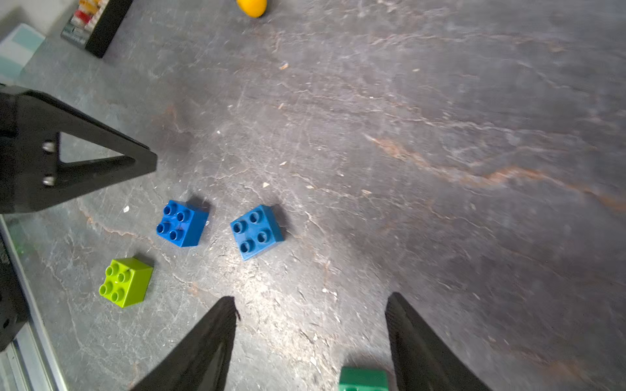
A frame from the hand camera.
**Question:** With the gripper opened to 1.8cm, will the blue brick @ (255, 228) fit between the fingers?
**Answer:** No

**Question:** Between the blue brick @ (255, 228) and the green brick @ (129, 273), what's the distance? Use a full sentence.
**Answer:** The distance from the blue brick @ (255, 228) to the green brick @ (129, 273) is 13.2cm.

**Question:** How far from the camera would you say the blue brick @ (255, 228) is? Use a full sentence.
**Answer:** The photo places the blue brick @ (255, 228) at a depth of 17.7cm.

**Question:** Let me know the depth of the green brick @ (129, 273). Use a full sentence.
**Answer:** Along the camera's viewing axis, the green brick @ (129, 273) is 20.2cm out.

